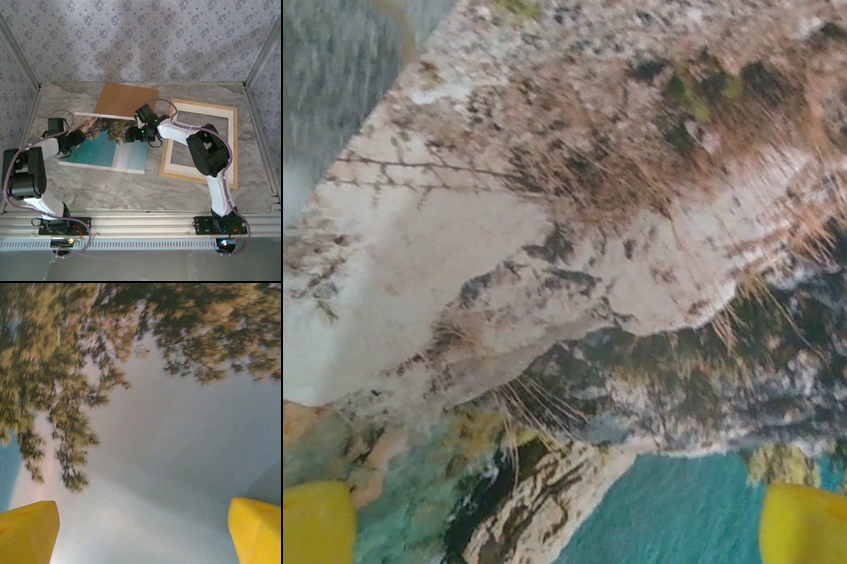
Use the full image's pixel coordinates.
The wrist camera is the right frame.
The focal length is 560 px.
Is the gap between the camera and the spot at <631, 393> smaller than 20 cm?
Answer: yes
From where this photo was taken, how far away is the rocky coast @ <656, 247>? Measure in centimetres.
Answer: 11.6 cm
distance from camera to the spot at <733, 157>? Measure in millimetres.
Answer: 124 mm
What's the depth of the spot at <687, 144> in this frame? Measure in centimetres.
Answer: 12.0 cm
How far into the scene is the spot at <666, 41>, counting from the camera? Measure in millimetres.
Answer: 118 mm
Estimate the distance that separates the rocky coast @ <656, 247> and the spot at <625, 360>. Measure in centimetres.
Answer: 2.4 cm
